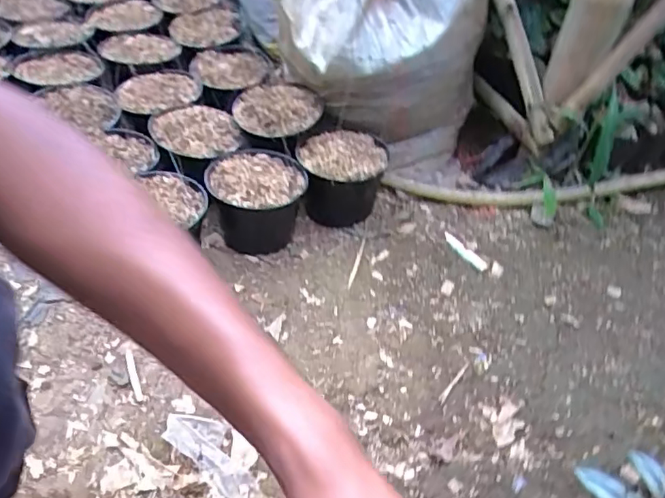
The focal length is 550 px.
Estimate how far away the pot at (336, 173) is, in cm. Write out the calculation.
Edge pixels: (342, 129), (342, 228)
True size ≈ 16.3 cm
Apparent size = 228 - 129 = 99 px
Distance from the camera = focal length · true size / apparent size = 550 · 16.3 / 99 = 90.6 cm
